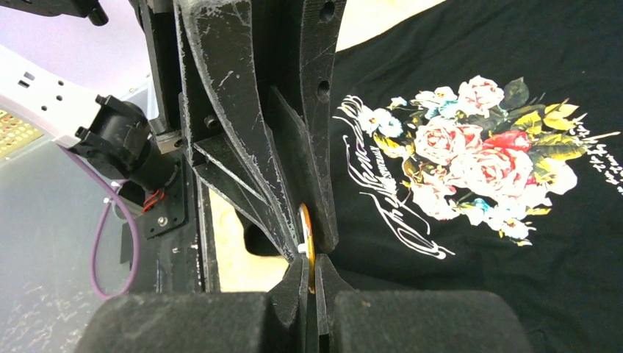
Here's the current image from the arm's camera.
### By how much does the camera's distance to the spot at column 460, row 277 exceed its distance to the spot at column 247, row 204? Answer in centimeters. Number only.
12.5

### Say the depth of the spot at column 408, row 88. Answer in centimeters. Number only.
42.3

### what is distance of the spot at column 382, row 259 to the camera
Answer in centimeters. Number only.
32.0

### Looking at this photo, what's the depth of the spot at column 428, row 49? Answer in centimeters. Number only.
43.8

### Which is nearer in depth, the spot at column 120, row 84 or the spot at column 582, row 296?
spot at column 582, row 296

### Measure the straight-line distance from the spot at column 120, row 84 to the spot at column 408, row 88. Answer in centimeters. Number only.
59.1

